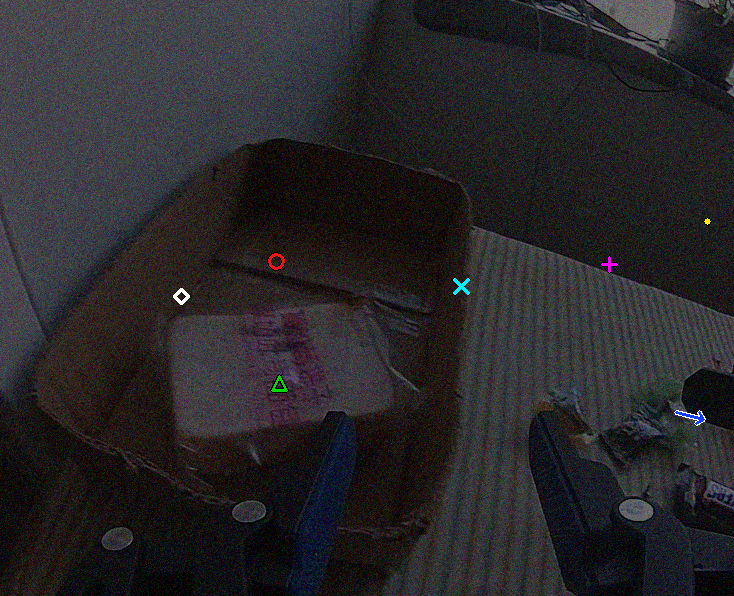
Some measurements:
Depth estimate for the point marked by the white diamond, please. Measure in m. Estimated at 0.270m.
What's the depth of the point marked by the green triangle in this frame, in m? Maybe 0.197m.
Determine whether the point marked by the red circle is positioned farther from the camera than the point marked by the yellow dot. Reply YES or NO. NO.
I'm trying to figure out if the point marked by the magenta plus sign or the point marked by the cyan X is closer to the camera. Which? The point marked by the cyan X is closer to the camera.
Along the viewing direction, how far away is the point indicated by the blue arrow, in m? Roughly 0.124m from the viewpoint.
